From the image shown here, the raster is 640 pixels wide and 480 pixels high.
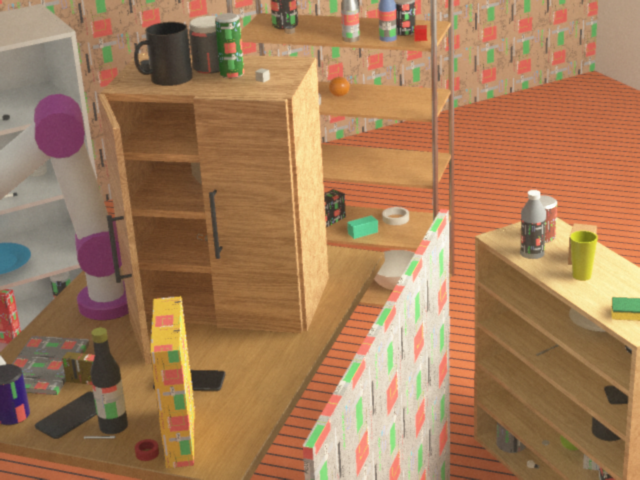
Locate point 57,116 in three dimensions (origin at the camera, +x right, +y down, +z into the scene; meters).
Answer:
(-0.572, -0.269, 2.797)

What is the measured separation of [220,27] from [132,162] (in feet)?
1.30

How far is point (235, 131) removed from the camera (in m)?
2.73

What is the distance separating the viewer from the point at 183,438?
2.50 meters

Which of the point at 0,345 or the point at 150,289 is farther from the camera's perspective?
the point at 0,345

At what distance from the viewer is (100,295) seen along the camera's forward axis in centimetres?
304.1

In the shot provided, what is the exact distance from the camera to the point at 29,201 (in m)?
3.71

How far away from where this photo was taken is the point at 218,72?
2.84 m

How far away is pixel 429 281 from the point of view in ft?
10.03

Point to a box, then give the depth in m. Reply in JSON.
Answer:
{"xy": [78, 367], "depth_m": 2.790}

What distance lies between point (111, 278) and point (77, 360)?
0.30m

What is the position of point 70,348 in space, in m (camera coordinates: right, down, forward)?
(-0.567, 0.247, 2.916)

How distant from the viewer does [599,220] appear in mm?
4968

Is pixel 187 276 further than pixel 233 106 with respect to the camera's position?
Yes

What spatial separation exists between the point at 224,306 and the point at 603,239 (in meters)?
2.29

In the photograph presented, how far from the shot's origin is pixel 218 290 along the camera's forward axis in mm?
2932

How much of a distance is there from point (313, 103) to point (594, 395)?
106.2cm

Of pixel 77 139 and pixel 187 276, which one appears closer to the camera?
pixel 77 139
